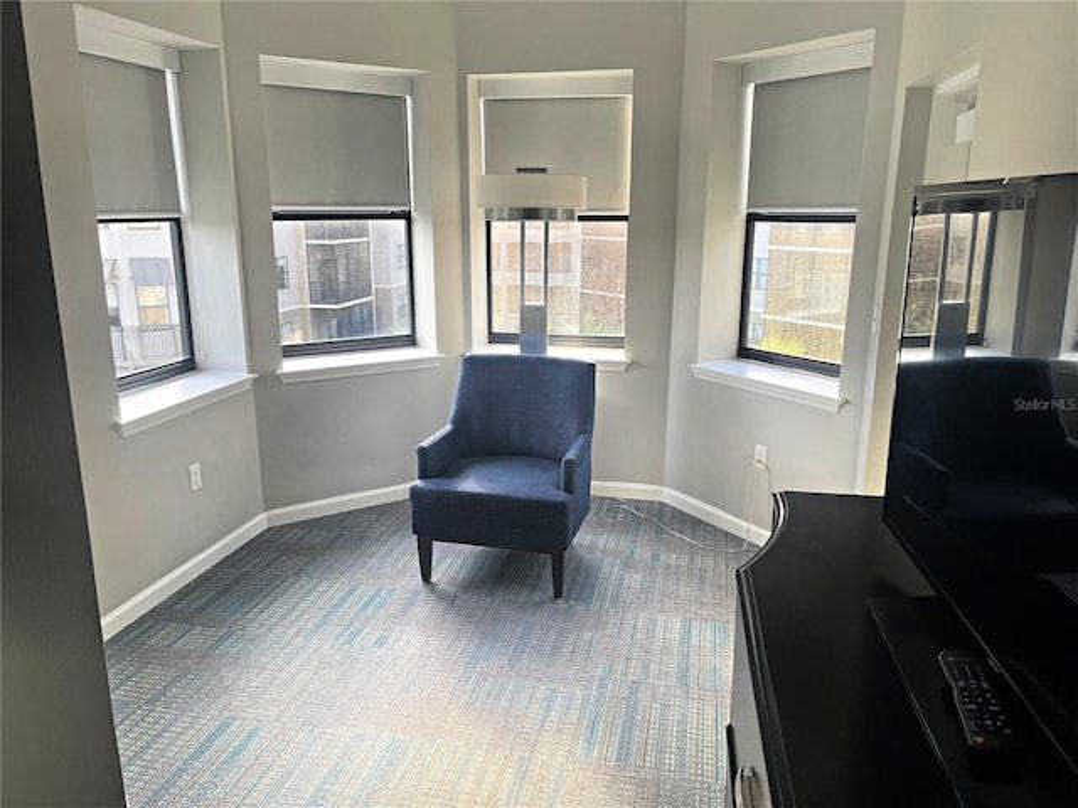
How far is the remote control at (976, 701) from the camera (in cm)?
107.5
